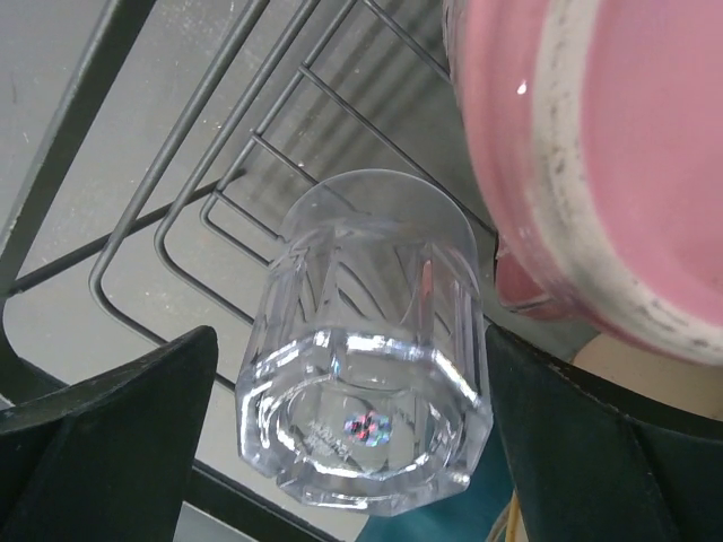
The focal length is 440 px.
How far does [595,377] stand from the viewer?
99 millimetres

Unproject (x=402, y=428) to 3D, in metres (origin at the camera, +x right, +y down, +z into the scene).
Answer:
(0.010, 0.039, 0.111)

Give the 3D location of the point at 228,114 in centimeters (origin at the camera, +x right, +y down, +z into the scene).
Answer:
(-5.6, -6.7, 18.5)

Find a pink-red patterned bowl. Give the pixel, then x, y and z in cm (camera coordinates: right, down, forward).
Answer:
(586, 171), at (2.3, -1.1, 4.5)

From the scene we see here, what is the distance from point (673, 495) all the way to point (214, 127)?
0.629 ft

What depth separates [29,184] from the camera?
83 mm

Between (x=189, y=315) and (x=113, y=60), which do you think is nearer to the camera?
(x=113, y=60)

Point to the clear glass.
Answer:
(367, 350)

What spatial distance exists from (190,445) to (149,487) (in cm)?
2.4

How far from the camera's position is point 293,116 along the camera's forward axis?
18.3 cm

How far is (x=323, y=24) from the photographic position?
164 mm

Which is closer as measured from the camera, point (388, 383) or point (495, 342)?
point (388, 383)

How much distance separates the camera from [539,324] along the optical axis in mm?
222

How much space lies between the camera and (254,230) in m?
0.214

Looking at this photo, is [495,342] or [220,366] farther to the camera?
[220,366]

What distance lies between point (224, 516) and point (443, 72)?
0.326 m

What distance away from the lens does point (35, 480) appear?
0.211ft

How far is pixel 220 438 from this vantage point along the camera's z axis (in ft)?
0.988

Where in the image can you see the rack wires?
(160, 239)

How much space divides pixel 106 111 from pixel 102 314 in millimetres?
120
